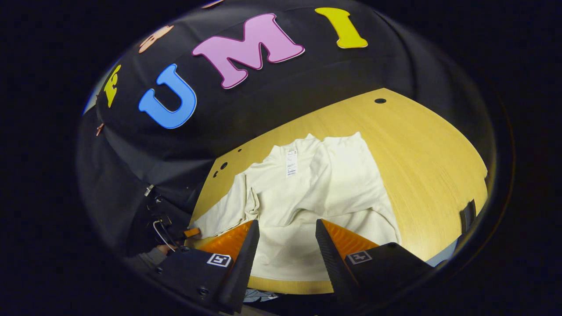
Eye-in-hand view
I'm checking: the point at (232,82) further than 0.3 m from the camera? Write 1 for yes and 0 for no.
1
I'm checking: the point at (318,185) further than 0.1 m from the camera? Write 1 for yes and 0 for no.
1
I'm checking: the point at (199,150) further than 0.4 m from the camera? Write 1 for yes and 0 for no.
1
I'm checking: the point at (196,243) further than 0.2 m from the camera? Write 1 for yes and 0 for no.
1
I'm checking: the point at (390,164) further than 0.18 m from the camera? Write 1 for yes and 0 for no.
1
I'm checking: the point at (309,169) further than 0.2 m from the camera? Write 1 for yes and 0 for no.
1
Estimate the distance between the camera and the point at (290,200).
That's 0.354 m.
